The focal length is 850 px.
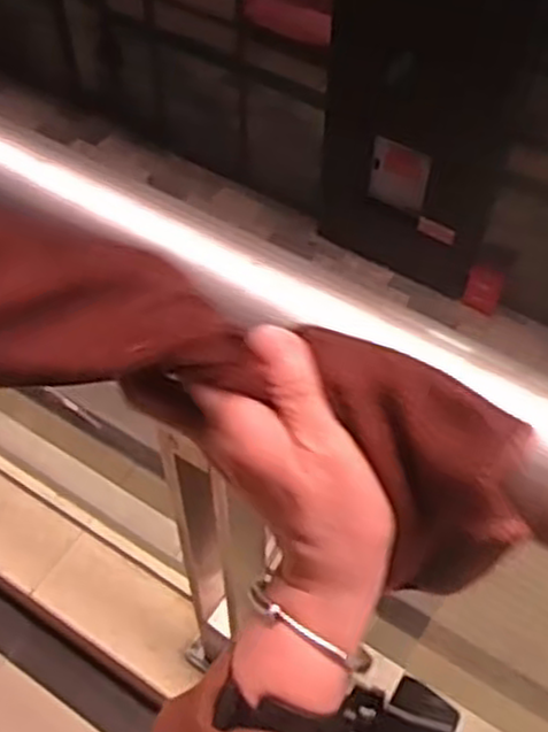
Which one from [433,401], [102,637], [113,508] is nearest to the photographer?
[433,401]

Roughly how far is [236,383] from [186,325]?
0.097 ft

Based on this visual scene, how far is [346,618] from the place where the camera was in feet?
1.131

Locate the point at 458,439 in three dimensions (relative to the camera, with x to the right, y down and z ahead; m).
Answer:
(0.068, 0.027, 0.319)

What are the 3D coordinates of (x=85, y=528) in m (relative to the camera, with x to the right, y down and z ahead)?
(-0.288, 0.248, 1.284)

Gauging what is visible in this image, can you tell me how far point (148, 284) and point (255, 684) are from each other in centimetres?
17.0

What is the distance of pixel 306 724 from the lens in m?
0.347

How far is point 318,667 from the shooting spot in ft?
1.143

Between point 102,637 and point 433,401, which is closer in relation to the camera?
point 433,401

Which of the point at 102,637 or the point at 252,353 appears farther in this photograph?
the point at 102,637

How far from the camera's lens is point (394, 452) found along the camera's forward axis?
33.1cm

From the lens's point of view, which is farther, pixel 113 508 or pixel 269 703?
pixel 113 508

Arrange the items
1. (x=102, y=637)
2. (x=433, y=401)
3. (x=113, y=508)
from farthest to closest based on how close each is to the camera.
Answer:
(x=113, y=508) > (x=102, y=637) > (x=433, y=401)

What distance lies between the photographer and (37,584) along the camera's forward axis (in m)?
1.240

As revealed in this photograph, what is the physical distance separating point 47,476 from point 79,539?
0.155 meters

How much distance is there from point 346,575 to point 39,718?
118.5 cm

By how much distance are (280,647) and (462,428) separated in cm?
11.9

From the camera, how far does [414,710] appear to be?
1.191 ft

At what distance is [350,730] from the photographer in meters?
0.361

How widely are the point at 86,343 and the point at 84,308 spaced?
17 millimetres

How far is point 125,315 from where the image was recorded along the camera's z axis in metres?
0.337

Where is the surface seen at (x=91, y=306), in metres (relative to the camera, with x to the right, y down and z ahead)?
(-0.074, -0.024, 0.342)

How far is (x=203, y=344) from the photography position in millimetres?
329
